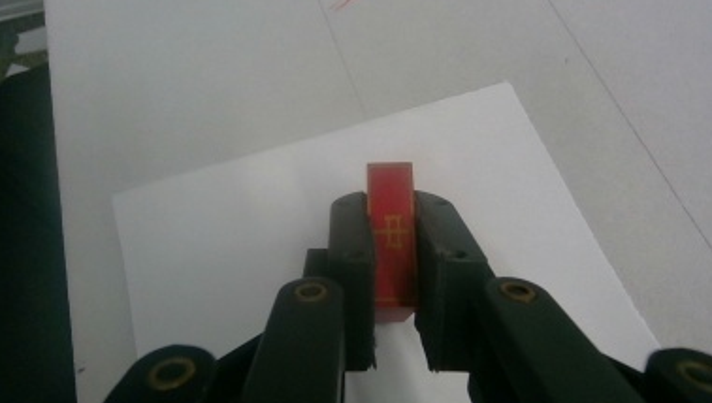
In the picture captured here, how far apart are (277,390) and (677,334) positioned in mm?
131

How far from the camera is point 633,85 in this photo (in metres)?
0.157

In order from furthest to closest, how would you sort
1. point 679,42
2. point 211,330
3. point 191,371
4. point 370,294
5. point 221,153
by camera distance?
point 679,42, point 221,153, point 211,330, point 370,294, point 191,371

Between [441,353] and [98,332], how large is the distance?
103mm

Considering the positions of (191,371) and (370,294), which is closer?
(191,371)

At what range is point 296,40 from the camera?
6.30 inches

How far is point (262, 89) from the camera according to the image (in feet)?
0.498

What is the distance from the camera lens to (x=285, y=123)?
0.147 m

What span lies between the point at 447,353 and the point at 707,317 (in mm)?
104

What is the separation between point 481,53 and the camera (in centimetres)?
16.0

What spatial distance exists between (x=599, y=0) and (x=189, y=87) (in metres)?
0.170

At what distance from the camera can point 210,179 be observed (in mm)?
138

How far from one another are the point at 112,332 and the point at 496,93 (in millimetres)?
152

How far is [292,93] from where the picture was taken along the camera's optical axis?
0.497ft

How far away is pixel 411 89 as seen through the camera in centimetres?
15.4

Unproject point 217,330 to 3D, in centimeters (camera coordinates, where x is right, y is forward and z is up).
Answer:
(-4.1, 12.1, -3.8)

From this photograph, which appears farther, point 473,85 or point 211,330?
point 473,85

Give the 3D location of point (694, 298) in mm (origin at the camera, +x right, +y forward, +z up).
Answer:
(106, 128, -30)

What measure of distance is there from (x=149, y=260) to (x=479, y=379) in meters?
0.104

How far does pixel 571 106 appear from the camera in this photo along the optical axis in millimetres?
152

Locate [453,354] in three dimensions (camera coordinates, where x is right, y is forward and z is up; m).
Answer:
(0.018, 0.077, -0.029)

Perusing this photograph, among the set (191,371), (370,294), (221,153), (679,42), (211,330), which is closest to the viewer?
(191,371)
